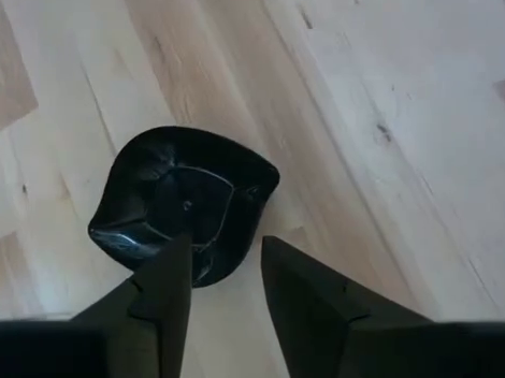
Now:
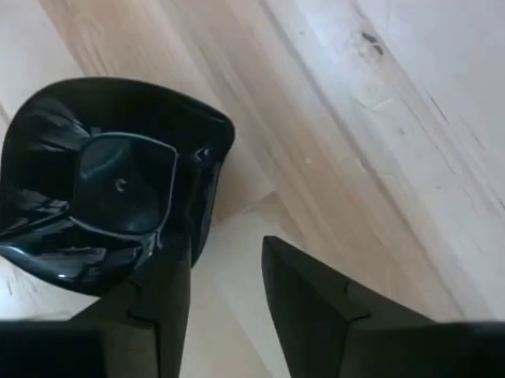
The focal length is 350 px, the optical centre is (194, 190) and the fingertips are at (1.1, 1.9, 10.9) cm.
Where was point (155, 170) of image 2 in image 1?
[214, 198]
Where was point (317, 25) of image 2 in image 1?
[346, 114]
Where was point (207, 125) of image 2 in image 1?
[260, 171]
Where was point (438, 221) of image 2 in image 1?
[420, 264]
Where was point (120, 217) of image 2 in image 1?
[183, 229]
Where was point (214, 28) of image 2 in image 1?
[273, 105]
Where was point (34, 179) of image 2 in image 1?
[127, 192]
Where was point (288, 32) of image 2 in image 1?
[325, 115]
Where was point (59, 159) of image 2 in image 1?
[147, 180]
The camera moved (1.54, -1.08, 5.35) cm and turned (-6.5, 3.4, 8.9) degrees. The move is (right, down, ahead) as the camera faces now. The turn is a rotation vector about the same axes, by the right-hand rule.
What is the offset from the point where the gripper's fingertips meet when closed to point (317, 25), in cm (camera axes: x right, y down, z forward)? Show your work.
In image 1: (346, 114)
Lens distortion: small
Corrected for the turn = (346, 114) rotated by (6.5, -3.4, -8.9) degrees = (310, 52)
Shift in y = 52 - 25 = 27 px
Pixels from centre = 52 - 190 = -138 px
Depth = (focal length · move down - pixels from centre · move ahead) / shift = (350 · (-1.08) - (-138) · 5.35) / 27 = (-378 - (-738.3)) / 27 = 360.3 / 27 = 13.3 cm
Right of the camera = (x - centre x) · depth / focal length = (317 - 194) · 13.3 / 350 = 4.7 cm
Down from the camera = (y - centre y) · depth / focal length = (25 - 190) · 13.3 / 350 = -6.3 cm
From the fingertips = (right, down, depth) - fingertips = (4.7, -6.3, 13.3) - (1.1, 1.9, 10.9) = (3.6, -8.2, 2.4) cm
Would closing now pinch that exact spot? no
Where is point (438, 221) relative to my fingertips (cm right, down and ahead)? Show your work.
In image 1: (420, 264)
Lens distortion: small
Corrected for the turn = (420, 264) rotated by (6.5, -3.4, -8.9) degrees = (395, 189)
Shift in x = 395 - 438 = -43 px
Pixels from centre = 395 - 194 = 201 px
Depth = (focal length · move right - pixels from centre · move ahead) / shift = (350 · 1.54 - 201 · 5.35) / (-43) = (539 - 1075.35) / (-43) = -536.35 / (-43) = 12.5 cm
Right of the camera = (x - centre x) · depth / focal length = (438 - 194) · 12.5 / 350 = 8.7 cm
Down from the camera = (y - centre y) · depth / focal length = (221 - 190) · 12.5 / 350 = 1.1 cm
From the fingertips = (right, down, depth) - fingertips = (8.7, 1.1, 12.5) - (1.1, 1.9, 10.9) = (7.6, -0.8, 1.6) cm
Would closing now pinch that exact spot? no
